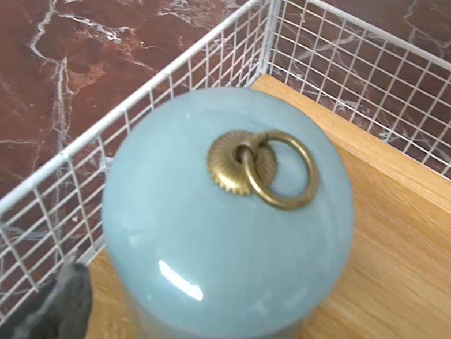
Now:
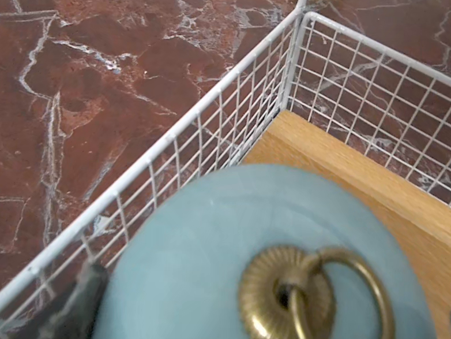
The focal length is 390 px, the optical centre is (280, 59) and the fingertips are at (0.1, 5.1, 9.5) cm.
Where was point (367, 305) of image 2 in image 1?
[300, 165]
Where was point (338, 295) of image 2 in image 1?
[279, 160]
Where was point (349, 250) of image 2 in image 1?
[287, 133]
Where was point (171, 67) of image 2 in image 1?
[165, 39]
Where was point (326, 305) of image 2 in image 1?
[270, 164]
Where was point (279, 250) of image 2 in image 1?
[238, 132]
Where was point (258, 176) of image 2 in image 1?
[226, 94]
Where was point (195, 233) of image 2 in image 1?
[179, 125]
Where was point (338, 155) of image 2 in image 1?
[310, 111]
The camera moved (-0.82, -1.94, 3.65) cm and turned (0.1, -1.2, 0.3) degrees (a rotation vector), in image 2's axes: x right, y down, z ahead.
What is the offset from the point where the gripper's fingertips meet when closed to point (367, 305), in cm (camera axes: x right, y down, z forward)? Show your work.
In image 1: (300, 165)
Lens distortion: small
Corrected for the turn = (300, 165) rotated by (-0.1, 1.2, -0.3) degrees = (309, 166)
Disparity in y = 166 - 305 = -139 px
Pixels from centre = 166 - 59 = 107 px
Depth = (focal length * move down - pixels from centre * move ahead) / disparity = (390 * (-1.94) - 107 * 3.65) / (-139) = (-756.6 - 390.55) / (-139) = -1147.15 / (-139) = 8.3 cm
Right of the camera ~ 1.9 cm
Down from the camera ~ 4.9 cm
Offset = (right, down, depth) - fingertips = (1.9, 4.9, 8.3) - (0.1, 5.1, 9.5) = (1.8, -0.2, -1.2) cm
If I closed now, would that point be between the fingertips? yes
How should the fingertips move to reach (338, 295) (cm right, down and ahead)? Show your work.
In image 1: (279, 160)
Lens distortion: small
Corrected for the turn = (279, 160) rotated by (-0.1, 1.2, -0.3) degrees = (288, 161)
Disparity in y = 161 - 295 = -134 px
Pixels from centre = 161 - 59 = 102 px
Depth = (focal length * move down - pixels from centre * move ahead) / disparity = (390 * (-1.94) - 102 * 3.65) / (-134) = (-756.6 - 372.3) / (-134) = -1128.9 / (-134) = 8.4 cm
Right of the camera ~ 1.3 cm
Down from the camera ~ 4.8 cm
Offset = (right, down, depth) - fingertips = (1.3, 4.8, 8.4) - (0.1, 5.1, 9.5) = (1.2, -0.3, -1.1) cm
If I closed now, would that point be between the fingertips? yes
